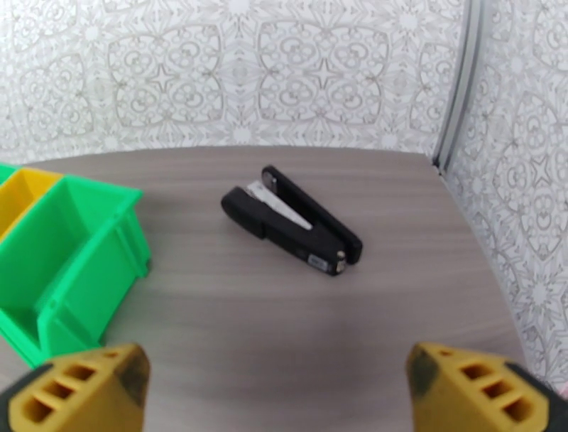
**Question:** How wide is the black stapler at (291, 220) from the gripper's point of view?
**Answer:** Maybe 2.2in.

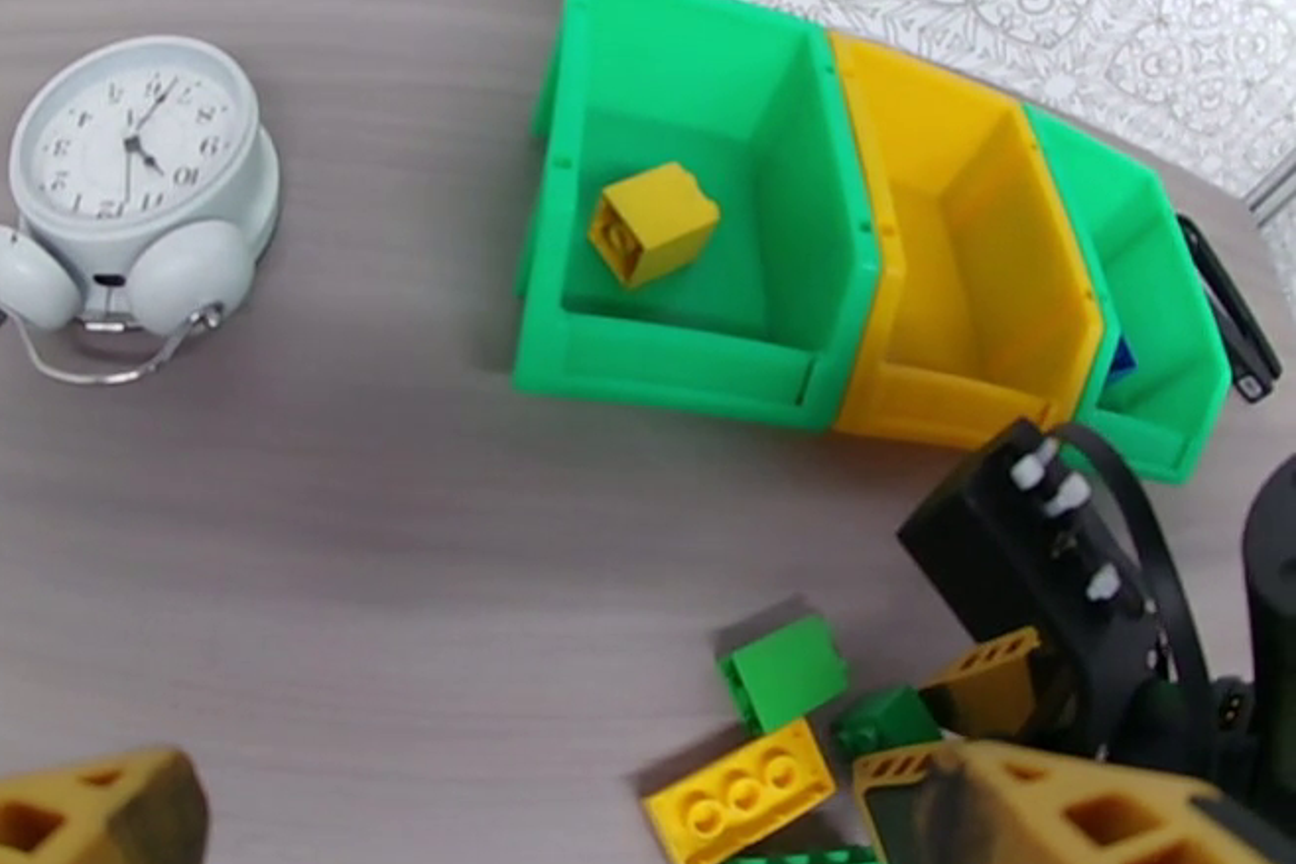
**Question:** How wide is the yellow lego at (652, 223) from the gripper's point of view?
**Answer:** Maybe 1.9in.

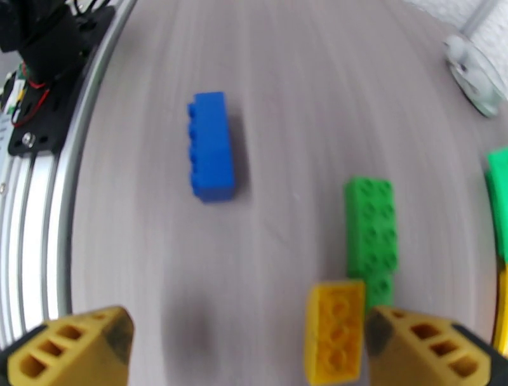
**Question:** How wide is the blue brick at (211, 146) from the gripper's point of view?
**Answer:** Maybe 0.9in.

